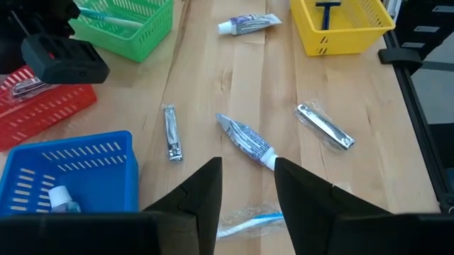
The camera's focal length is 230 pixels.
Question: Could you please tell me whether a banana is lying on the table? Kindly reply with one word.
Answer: No

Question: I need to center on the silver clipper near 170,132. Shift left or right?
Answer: left

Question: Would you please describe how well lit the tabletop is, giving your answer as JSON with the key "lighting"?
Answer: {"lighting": "bright"}

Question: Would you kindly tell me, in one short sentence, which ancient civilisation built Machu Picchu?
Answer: The Inca civilisation built Machu Picchu.

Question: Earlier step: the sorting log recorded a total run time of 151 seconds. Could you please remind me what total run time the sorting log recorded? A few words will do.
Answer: 151 seconds

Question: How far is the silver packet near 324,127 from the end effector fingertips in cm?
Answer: about 20.7 centimetres

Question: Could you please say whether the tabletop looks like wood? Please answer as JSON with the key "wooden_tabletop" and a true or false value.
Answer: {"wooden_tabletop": true}

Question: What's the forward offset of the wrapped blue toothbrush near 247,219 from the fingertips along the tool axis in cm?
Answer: about 9.6 centimetres

